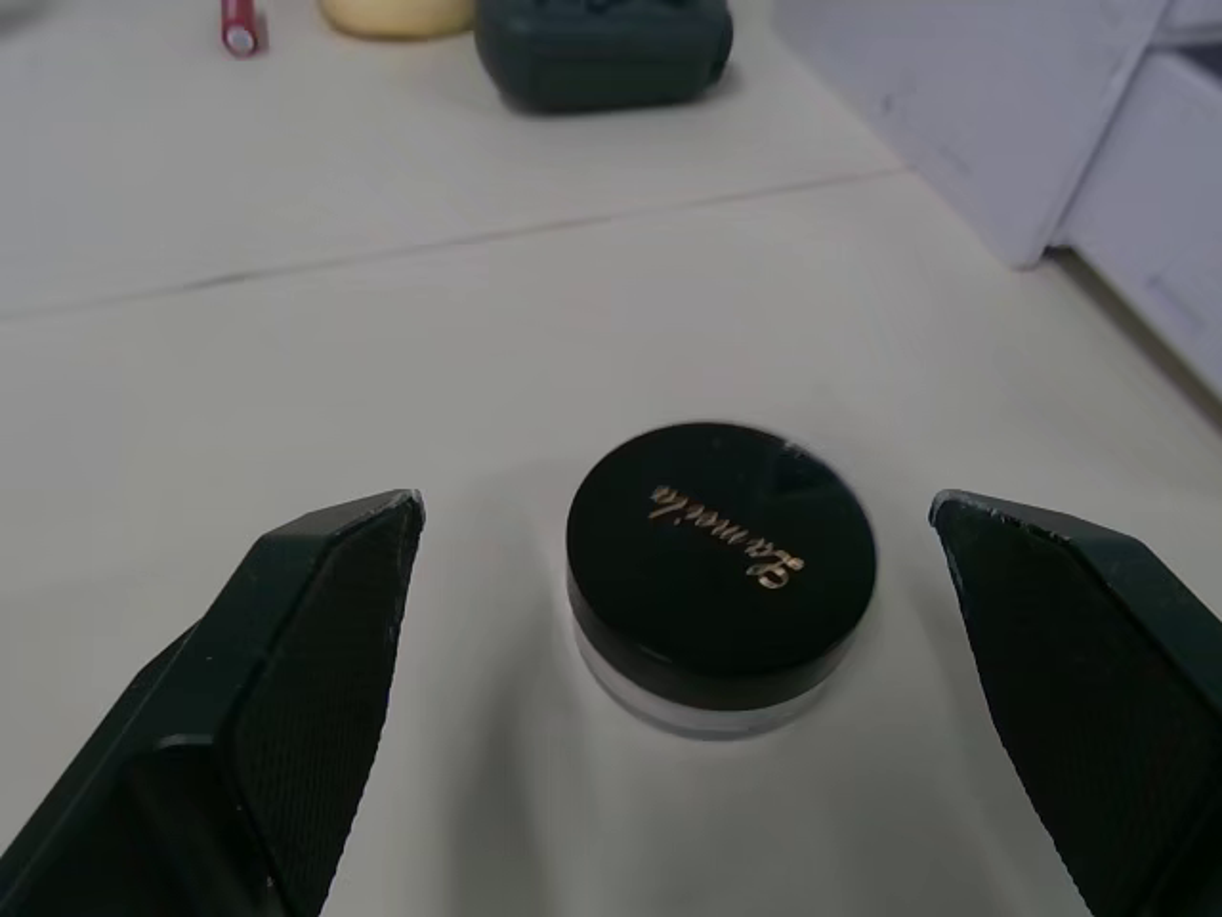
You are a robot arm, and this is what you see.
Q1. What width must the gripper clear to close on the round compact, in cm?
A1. Something like 4.9 cm.

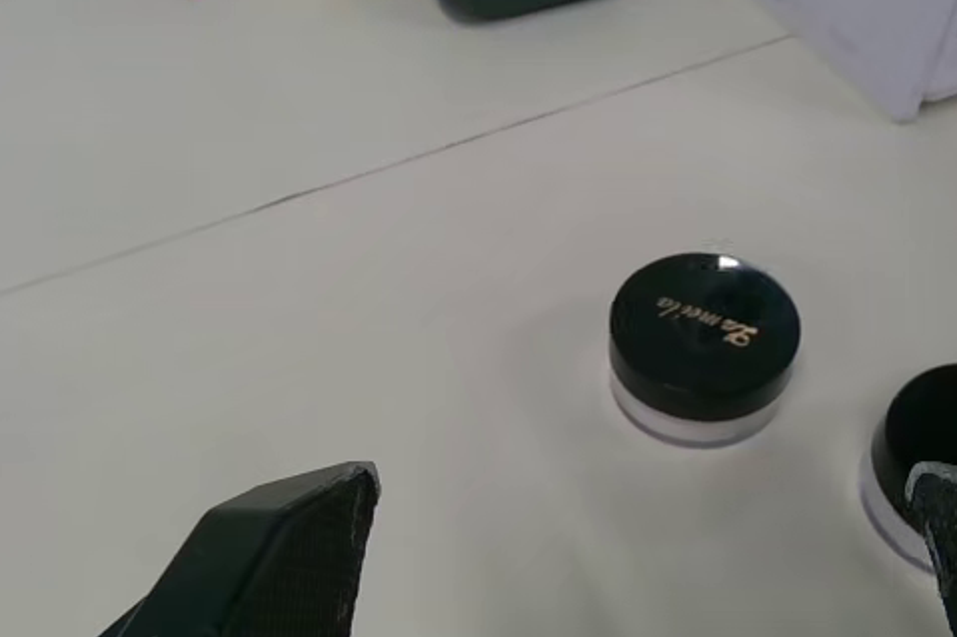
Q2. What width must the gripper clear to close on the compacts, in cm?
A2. Something like 5.2 cm.

